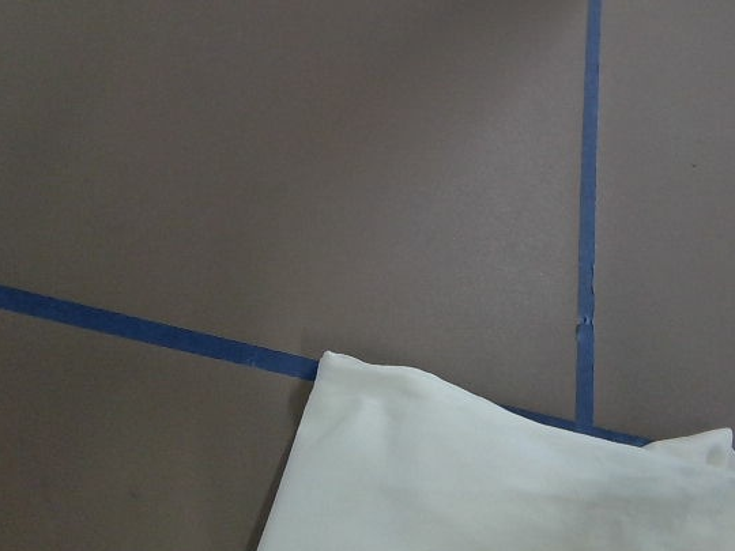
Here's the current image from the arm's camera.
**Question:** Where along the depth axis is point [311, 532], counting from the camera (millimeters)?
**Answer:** 268 millimeters

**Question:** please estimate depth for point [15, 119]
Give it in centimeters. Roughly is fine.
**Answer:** 31 centimeters

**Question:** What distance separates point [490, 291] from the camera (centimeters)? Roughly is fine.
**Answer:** 33 centimeters

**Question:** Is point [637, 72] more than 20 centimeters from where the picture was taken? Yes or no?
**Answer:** yes

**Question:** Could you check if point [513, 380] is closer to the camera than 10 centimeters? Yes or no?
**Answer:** no

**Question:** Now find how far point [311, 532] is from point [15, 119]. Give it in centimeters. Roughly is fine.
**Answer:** 24 centimeters

